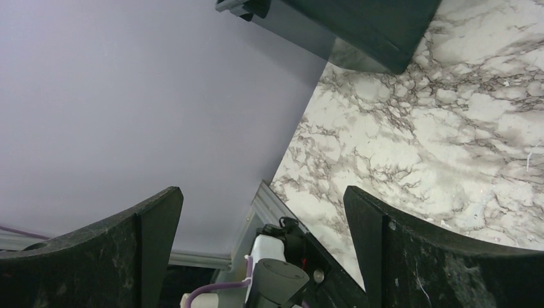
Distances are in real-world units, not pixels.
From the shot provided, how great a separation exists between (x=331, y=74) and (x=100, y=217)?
730 mm

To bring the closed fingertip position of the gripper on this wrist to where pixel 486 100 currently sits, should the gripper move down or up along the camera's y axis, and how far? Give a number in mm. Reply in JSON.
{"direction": "up", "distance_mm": 102}

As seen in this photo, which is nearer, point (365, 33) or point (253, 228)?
point (365, 33)

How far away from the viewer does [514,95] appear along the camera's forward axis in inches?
15.25

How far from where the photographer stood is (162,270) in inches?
4.79

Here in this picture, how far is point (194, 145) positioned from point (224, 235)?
0.331m

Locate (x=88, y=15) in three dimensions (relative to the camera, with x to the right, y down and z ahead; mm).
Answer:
(-386, -294, 573)

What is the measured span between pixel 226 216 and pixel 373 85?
22.79 inches

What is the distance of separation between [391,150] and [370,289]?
464 mm

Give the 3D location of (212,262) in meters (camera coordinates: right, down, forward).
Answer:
(-0.202, 0.346, 0.903)

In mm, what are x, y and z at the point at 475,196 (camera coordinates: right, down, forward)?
(288, 57, 393)

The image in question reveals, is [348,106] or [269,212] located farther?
[269,212]

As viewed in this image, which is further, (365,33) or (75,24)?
(75,24)

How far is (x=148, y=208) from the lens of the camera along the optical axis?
109mm

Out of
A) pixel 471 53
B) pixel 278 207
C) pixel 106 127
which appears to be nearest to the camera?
pixel 471 53

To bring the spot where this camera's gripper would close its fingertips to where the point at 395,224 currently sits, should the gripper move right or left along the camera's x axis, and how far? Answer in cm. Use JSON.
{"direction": "right", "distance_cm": 4.6}

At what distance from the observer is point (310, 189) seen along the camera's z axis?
0.694 m

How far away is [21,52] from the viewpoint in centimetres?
55.4

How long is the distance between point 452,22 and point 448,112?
17.8cm

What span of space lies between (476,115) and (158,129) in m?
0.673

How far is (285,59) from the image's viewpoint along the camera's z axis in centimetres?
77.8

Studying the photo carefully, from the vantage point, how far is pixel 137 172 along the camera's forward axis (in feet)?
2.391

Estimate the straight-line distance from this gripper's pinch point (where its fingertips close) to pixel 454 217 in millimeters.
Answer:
382

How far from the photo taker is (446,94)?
47.1 centimetres

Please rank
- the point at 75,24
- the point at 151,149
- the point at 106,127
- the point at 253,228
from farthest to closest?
the point at 253,228 > the point at 151,149 > the point at 106,127 > the point at 75,24

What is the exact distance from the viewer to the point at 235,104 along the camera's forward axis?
769mm

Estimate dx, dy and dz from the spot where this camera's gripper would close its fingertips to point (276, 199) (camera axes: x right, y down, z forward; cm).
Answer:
(1.5, 10.7, 64.9)
